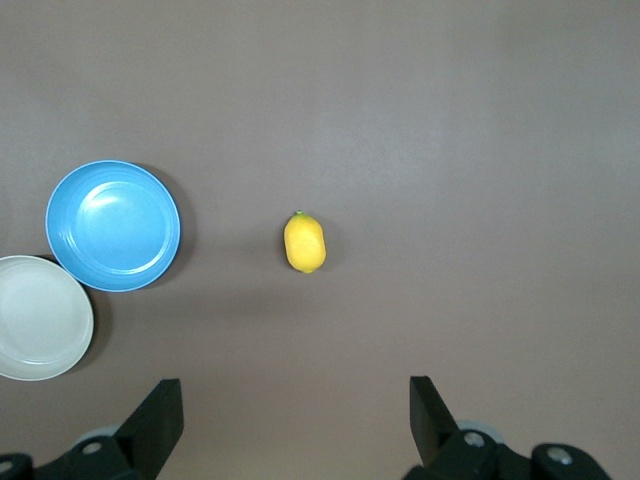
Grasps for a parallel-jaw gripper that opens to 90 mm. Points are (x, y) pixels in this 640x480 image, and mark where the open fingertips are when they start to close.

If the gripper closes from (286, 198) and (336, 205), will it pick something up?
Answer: No

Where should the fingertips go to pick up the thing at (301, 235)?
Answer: [[279, 243], [331, 243]]

